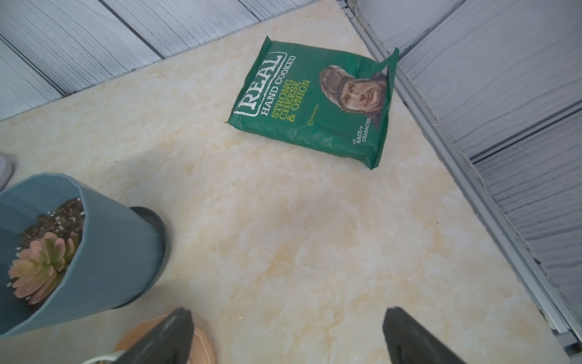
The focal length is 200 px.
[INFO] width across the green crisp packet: 9.5 inches
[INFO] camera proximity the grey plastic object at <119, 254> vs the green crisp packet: the grey plastic object
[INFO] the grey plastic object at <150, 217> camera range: 11.7 inches
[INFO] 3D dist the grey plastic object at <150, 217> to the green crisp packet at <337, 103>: 12.7 inches
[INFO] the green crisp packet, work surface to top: 1.2 inches
